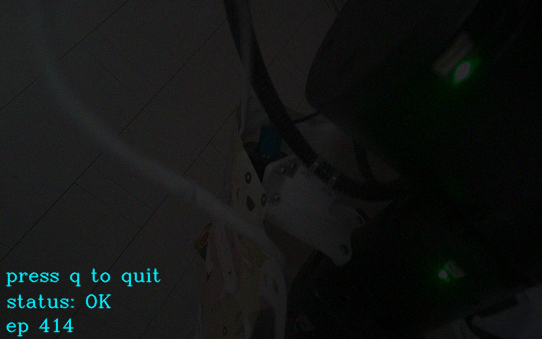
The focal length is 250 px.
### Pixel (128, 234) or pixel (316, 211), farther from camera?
Pixel (128, 234).

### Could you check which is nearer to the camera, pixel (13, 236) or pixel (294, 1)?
Pixel (13, 236).

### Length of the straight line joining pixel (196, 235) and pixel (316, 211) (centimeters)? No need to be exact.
44 centimetres.

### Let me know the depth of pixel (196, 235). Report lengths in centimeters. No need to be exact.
53 centimetres.

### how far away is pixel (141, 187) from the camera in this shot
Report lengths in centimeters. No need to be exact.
47 centimetres.

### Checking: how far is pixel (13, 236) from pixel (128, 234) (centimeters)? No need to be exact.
16 centimetres.

